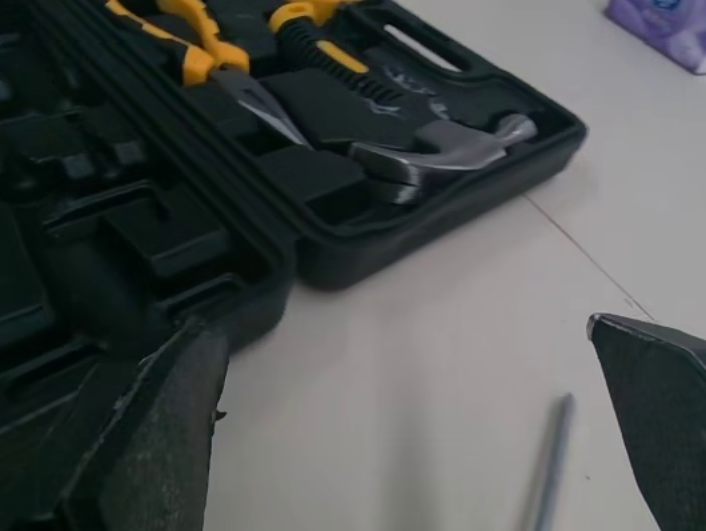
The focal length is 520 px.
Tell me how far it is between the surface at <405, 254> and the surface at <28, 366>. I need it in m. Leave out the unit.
0.135
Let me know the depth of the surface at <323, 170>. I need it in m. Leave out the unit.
0.211
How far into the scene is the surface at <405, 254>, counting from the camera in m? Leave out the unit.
0.217
